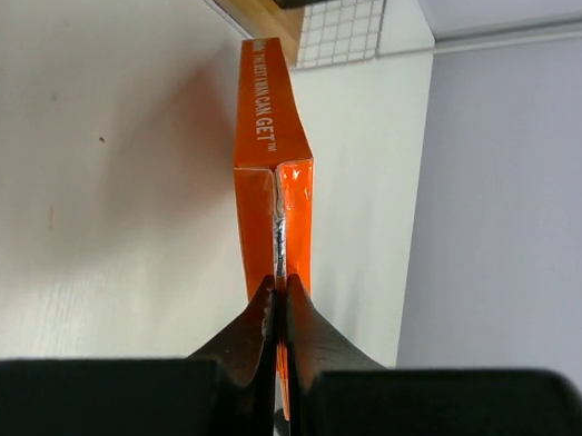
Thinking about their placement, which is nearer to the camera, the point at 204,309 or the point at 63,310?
the point at 63,310

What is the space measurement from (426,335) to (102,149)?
64.4cm

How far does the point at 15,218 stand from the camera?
18.4cm

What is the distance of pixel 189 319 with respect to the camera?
0.925ft

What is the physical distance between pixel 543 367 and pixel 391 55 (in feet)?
1.646

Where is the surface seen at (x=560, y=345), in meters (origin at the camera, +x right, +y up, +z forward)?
(0.395, -0.187, 0.634)

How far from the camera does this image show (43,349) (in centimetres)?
19.8

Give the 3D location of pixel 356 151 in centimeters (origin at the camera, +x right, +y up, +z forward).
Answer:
(7.3, 7.4, 49.4)

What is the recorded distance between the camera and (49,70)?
193 millimetres

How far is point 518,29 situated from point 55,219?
0.767 meters

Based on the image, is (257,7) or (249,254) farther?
(257,7)

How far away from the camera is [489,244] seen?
699mm

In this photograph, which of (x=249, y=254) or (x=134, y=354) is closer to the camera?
(x=249, y=254)

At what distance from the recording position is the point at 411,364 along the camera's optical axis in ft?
2.401

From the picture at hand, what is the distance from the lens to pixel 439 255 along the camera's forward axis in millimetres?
734

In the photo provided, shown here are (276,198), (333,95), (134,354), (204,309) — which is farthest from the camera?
(333,95)

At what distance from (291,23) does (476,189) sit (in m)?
0.499

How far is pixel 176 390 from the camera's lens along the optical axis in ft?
0.107

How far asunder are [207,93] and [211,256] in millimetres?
107

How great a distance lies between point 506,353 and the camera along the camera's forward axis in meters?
0.666

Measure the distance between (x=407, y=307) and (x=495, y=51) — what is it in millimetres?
454

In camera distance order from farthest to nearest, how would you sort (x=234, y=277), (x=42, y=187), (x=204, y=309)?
(x=234, y=277), (x=204, y=309), (x=42, y=187)

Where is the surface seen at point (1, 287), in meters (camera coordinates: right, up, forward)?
(-0.123, -0.030, 0.181)
